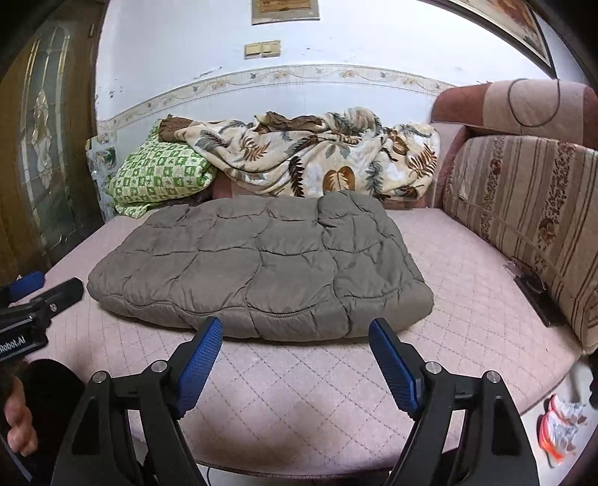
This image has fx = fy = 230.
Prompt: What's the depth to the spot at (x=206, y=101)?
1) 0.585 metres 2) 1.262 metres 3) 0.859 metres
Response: 3

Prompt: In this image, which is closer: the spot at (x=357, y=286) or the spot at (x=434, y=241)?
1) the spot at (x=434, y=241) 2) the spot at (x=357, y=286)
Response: 2

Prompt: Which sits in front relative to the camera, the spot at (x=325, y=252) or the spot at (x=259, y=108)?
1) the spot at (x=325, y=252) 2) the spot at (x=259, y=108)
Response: 1

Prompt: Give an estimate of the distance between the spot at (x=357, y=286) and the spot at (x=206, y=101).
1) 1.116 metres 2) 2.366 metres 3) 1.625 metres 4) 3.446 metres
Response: 1

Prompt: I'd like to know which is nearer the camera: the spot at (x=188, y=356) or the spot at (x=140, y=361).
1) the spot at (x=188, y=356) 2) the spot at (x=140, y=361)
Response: 1

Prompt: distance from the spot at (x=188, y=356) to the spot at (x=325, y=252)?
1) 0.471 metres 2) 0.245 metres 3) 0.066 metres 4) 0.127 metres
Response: 2

